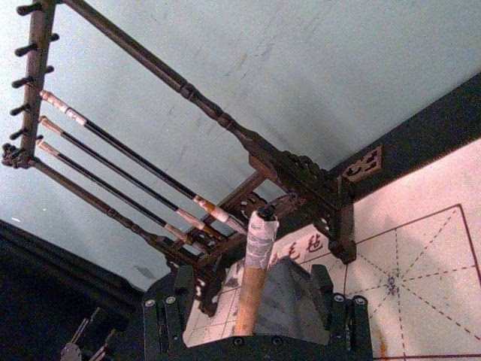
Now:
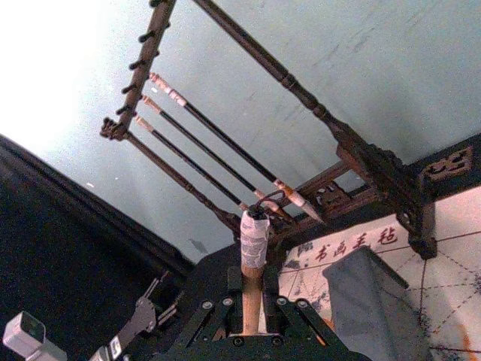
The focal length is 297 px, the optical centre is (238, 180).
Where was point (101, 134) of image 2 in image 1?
[4, 162]
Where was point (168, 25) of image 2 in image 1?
[55, 37]
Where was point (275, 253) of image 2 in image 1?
[213, 274]
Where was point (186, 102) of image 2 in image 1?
[86, 120]
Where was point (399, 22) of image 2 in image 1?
[299, 29]
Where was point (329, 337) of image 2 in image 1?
on the gripper
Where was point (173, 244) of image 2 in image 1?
[119, 274]
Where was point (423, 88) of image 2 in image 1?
[332, 92]
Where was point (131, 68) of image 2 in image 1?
[15, 85]
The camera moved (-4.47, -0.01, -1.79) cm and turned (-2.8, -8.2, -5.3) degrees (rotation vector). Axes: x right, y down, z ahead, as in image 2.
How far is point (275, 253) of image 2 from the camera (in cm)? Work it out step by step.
Match in image 1: (213, 274)
Lens distortion: small
With the camera's turn undone = (213, 274) rotated by (2.8, 8.2, 5.3) degrees = (248, 257)
Disparity in x = 248 - 275 = -27 px
Pixels from centre = 248 - 238 = 10 px
Depth = (focal length · move right - pixels from centre · move ahead) / disparity = (297 · (-4.47) - 10 · (-1.79)) / (-27) = (-1327.59 - (-17.9)) / (-27) = -1309.69 / (-27) = 48.5 cm
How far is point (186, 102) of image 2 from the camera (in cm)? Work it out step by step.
Match in image 1: (86, 120)
Lens distortion: small
With the camera's turn undone = (86, 120) rotated by (2.8, 8.2, 5.3) degrees = (141, 97)
Disparity in x = 141 - 186 = -45 px
Pixels from centre = 141 - 238 = -97 px
Depth = (focal length · move right - pixels from centre · move ahead) / disparity = (297 · (-4.47) - (-97) · (-1.79)) / (-45) = (-1327.59 - 173.63) / (-45) = -1501.22 / (-45) = 33.4 cm
